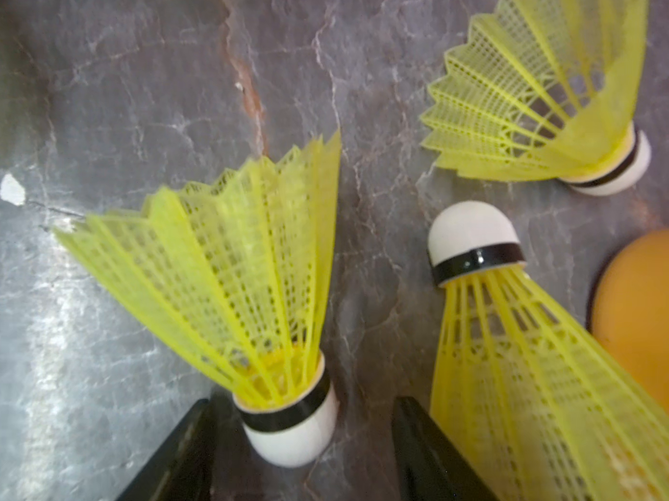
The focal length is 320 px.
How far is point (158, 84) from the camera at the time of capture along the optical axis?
9.9 cm

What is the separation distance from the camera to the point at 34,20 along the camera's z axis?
0.290 ft

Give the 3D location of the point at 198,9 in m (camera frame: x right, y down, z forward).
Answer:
(-0.047, -0.078, 0.104)

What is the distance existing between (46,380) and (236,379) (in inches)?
2.41

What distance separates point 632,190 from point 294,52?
0.521 feet

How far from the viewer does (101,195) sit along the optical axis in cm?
9.2

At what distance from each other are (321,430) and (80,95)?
116 millimetres

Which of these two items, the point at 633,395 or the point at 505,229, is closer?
the point at 633,395

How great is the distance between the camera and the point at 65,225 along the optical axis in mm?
89

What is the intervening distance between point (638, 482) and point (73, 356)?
0.452ft

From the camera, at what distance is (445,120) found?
0.425 feet

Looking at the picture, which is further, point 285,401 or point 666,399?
point 666,399

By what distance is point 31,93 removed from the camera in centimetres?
8.8

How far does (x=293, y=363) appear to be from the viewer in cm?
7.8

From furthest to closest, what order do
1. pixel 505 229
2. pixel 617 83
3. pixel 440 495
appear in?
pixel 505 229 > pixel 617 83 > pixel 440 495

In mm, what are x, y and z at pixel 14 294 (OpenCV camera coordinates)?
(-92, 12, 84)

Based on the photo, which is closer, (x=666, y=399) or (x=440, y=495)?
(x=440, y=495)

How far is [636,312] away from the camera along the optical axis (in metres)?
0.122

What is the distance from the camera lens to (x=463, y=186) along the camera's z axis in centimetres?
13.1

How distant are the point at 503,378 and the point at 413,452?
0.029 m

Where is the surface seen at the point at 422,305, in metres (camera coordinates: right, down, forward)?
(0.031, 0.019, 0.123)

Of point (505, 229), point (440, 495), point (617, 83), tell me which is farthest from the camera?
point (505, 229)

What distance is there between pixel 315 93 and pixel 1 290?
0.371 ft
